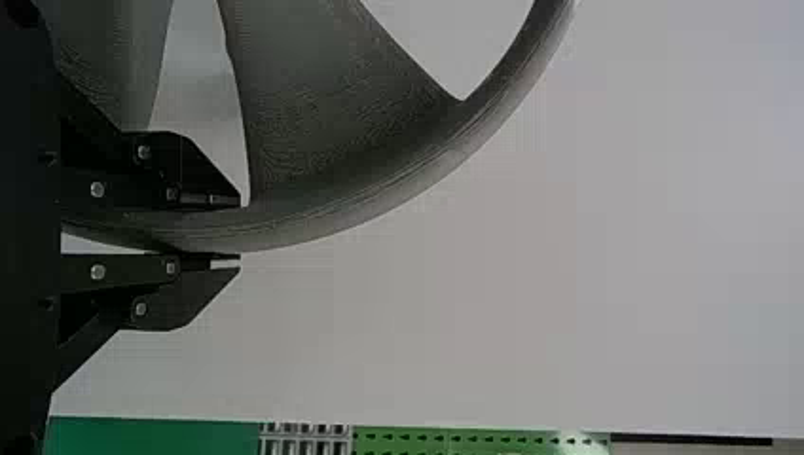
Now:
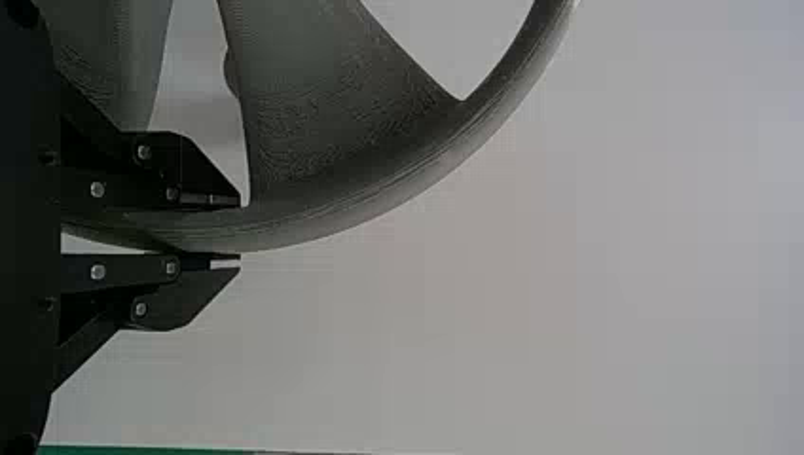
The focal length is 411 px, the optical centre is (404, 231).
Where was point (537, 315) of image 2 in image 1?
[536, 287]
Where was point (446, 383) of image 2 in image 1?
[447, 354]
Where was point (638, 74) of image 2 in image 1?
[637, 47]
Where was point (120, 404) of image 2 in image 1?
[129, 375]
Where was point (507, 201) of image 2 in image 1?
[506, 175]
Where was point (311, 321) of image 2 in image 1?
[314, 294]
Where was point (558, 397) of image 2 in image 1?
[557, 366]
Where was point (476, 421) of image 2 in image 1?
[477, 390]
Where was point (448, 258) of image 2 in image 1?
[448, 232]
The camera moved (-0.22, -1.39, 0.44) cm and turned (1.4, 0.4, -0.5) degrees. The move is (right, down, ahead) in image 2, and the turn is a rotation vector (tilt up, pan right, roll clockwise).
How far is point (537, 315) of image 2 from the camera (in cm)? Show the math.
In image 1: (536, 287)
Lens distortion: small
Without the rotation = (536, 287) rotated by (-1.4, -0.4, 0.5) degrees = (533, 298)
Parallax in y = 298 - 315 = -17 px
Pixels from centre = 298 - 231 = 67 px
Depth = (focal length × move down - pixels from centre × move ahead) / parallax = (411 × (-1.39) - 67 × 0.44) / (-17) = (-571.29 - 29.48) / (-17) = -600.77 / (-17) = 35.3 cm
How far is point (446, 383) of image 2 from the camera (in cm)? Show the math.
In image 1: (447, 354)
Lens distortion: small
Without the rotation = (447, 354) rotated by (-1.4, -0.4, 0.5) degrees = (443, 365)
Parallax in y = 365 - 383 = -18 px
Pixels from centre = 365 - 231 = 134 px
Depth = (focal length × move down - pixels from centre × move ahead) / parallax = (411 × (-1.39) - 134 × 0.44) / (-18) = (-571.29 - 58.96) / (-18) = -630.25 / (-18) = 35.0 cm
